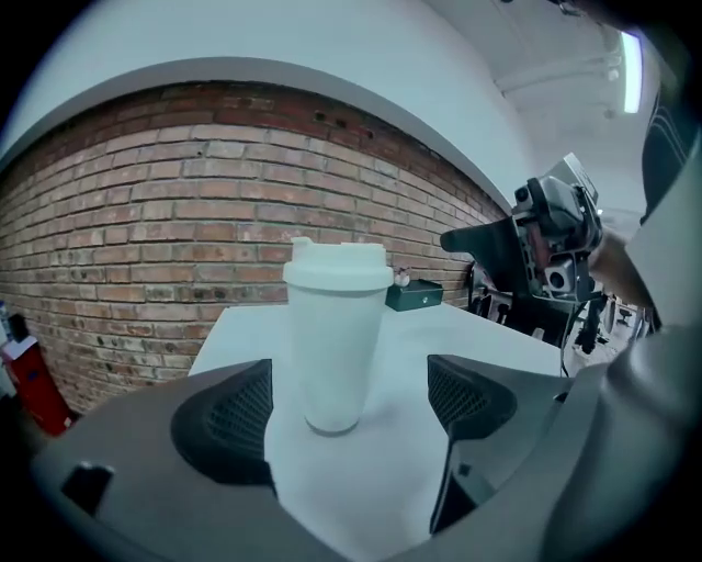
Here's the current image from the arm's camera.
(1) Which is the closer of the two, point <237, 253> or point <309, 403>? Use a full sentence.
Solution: Comparing point <237, 253> with point <309, 403>, the nearer to the camera is point <309, 403>.
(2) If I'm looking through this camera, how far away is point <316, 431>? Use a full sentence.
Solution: Measured from the camera, point <316, 431> is 14.0 cm away.
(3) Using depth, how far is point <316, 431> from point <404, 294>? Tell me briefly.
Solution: Straight-line distance, point <316, 431> to point <404, 294>: 44.3 cm.
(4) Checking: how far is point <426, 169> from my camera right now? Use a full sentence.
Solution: The z-distance from the camera to point <426, 169> is 62.7 cm.
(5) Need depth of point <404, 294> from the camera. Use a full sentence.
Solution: The distance from the camera to point <404, 294> comes out to 51.4 cm.
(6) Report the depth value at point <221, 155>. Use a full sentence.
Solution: The range from the camera to point <221, 155> is 31.8 cm.
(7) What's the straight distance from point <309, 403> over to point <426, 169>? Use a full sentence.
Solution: The segment joining point <309, 403> and point <426, 169> has a length of 87.2 cm.
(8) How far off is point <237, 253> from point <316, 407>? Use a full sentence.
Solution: A straight line from point <316, 407> to point <237, 253> would be 44.0 cm long.
